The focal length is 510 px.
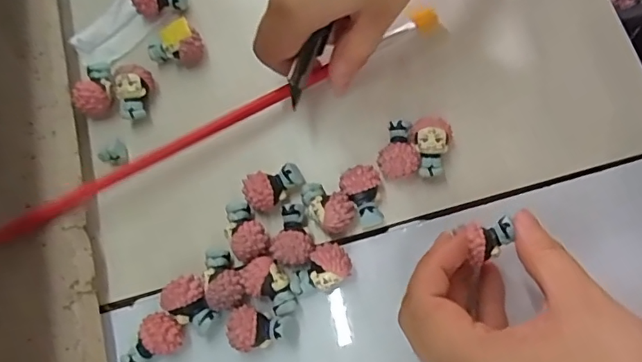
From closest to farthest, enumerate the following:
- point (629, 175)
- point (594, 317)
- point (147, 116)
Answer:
point (594, 317) → point (629, 175) → point (147, 116)

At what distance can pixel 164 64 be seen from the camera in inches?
11.65

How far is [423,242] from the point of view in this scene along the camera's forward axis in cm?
24.7

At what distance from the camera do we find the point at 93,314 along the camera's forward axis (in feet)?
0.81

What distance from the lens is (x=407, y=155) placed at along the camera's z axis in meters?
0.24

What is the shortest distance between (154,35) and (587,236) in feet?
0.86

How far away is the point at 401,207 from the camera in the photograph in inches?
9.90

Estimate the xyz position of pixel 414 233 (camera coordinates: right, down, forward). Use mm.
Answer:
(47, 26, 248)

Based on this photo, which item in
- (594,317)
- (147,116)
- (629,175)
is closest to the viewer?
(594,317)

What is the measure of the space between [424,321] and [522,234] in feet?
0.20

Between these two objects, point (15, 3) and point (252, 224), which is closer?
point (252, 224)

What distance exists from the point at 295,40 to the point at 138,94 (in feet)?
0.32

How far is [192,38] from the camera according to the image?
0.926 ft

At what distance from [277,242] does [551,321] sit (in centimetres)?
12.3

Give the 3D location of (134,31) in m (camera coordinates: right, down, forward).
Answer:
(-0.107, -0.087, 0.309)

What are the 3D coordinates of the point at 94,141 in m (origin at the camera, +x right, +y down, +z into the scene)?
(-0.120, -0.021, 0.285)

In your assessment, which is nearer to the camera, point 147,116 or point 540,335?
point 540,335

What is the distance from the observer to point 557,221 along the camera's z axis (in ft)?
0.78

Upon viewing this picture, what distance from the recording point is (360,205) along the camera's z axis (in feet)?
0.80

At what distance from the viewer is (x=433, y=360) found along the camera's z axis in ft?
0.59

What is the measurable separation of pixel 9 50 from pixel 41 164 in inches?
3.05

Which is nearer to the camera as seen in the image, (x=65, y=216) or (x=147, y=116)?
(x=65, y=216)

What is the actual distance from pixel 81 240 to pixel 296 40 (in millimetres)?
141
